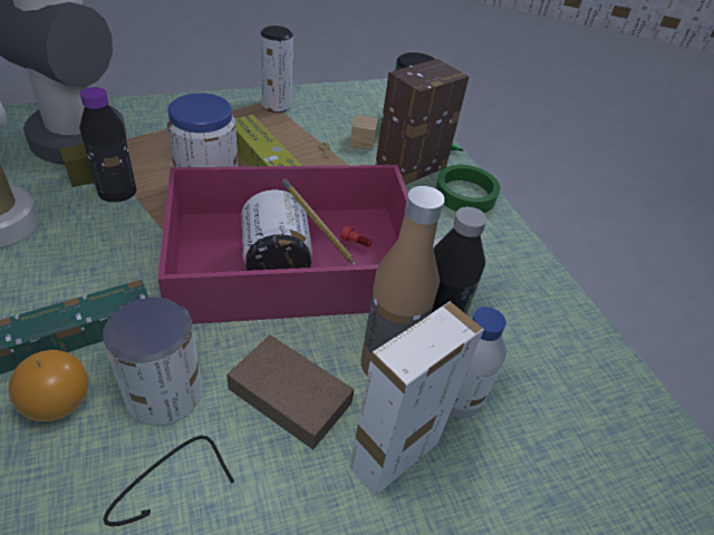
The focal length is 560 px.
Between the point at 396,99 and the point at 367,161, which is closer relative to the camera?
the point at 396,99

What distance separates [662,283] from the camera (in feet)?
5.778

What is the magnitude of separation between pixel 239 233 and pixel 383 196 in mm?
209

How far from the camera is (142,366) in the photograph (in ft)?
1.534

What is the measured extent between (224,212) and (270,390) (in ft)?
1.025

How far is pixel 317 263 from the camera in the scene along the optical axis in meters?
0.717

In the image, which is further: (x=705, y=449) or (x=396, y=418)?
(x=705, y=449)

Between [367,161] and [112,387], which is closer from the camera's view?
[112,387]

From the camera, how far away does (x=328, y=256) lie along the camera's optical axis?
2.388 feet

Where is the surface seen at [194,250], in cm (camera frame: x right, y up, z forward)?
(-20.7, 2.2, 71.2)

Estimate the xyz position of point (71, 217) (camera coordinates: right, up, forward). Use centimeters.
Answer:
(-37.7, 6.6, 73.7)

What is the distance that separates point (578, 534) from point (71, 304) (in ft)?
1.795

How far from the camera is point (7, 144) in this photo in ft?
2.751

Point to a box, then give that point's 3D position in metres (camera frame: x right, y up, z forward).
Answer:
(412,395), at (0.040, -0.093, 0.406)

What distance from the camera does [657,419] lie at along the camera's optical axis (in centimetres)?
60.2

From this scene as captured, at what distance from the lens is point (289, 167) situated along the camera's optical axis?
2.422ft

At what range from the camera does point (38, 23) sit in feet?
2.264

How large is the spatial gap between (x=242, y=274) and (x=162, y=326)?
0.121 meters

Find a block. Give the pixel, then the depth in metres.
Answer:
(363, 132), 0.906 metres
